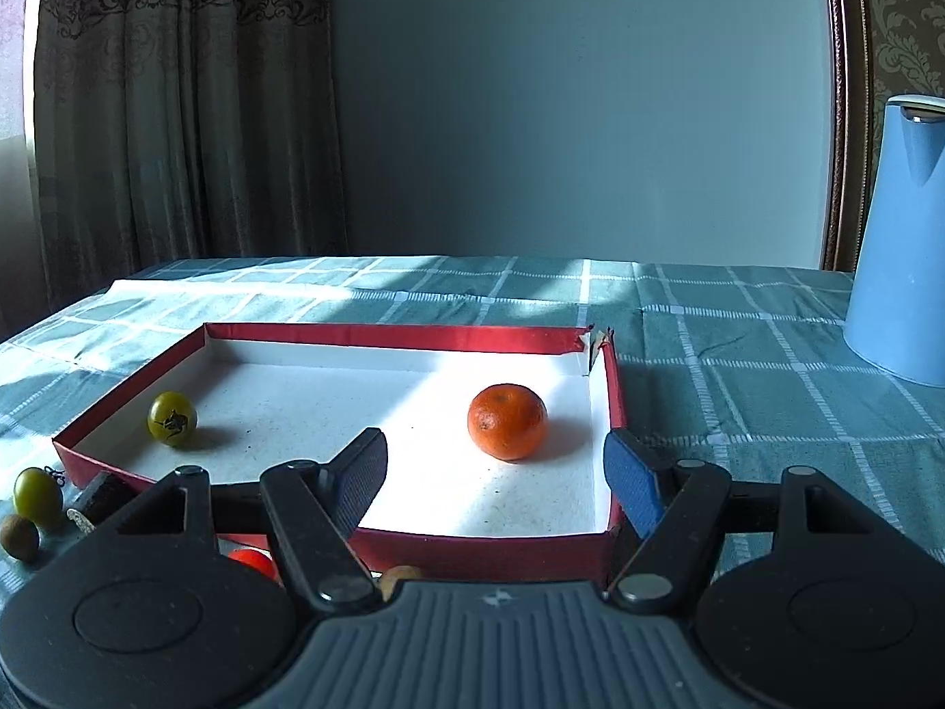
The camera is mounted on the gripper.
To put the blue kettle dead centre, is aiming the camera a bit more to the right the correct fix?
Yes

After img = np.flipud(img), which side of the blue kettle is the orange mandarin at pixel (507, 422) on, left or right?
Left

